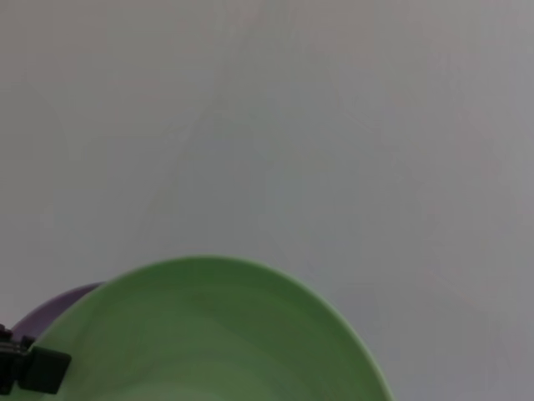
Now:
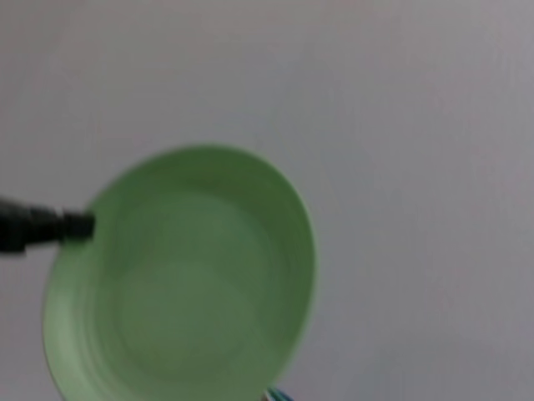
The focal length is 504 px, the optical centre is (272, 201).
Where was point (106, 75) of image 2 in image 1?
out of view
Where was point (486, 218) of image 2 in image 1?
[456, 173]
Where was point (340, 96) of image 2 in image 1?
[321, 32]
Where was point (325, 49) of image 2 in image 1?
out of view
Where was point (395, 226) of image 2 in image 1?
[365, 175]
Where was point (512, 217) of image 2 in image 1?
[482, 174]
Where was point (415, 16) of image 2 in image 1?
out of view
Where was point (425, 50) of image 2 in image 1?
out of view
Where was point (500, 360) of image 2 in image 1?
[454, 313]
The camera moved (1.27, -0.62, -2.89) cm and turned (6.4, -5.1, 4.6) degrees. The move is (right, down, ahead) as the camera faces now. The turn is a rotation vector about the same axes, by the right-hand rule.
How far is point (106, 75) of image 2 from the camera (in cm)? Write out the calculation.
In image 1: out of view, so can't triangulate
Depth ≈ 74.5 cm
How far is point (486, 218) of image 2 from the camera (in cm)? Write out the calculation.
In image 1: (456, 173)
Lens distortion: small
With the camera's turn undone = (456, 173) rotated by (-6.4, 5.1, -4.6) degrees = (508, 212)
Shift in x = 508 − 486 = 22 px
Pixels from centre = 508 − 272 = 236 px
Depth = (focal length × move right − pixels from centre × move ahead) ÷ shift = (504 × 1.27 − 236 × (-2.89)) ÷ 22 = (640.08 − (-682.04)) ÷ 22 = 1322.12 ÷ 22 = 60.1 cm
